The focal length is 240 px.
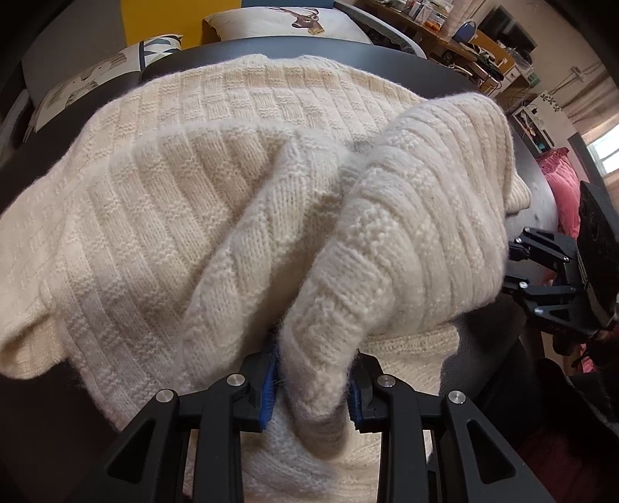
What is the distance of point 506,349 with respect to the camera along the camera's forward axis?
0.204 metres

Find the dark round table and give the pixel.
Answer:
[380, 61]

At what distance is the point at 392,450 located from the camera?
4.7cm

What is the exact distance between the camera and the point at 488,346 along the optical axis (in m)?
0.199

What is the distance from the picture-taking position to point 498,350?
7.93 inches

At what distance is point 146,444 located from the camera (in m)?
0.046

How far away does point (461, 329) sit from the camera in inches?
7.77

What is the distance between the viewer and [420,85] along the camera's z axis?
0.303 m

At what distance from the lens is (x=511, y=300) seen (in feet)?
0.722
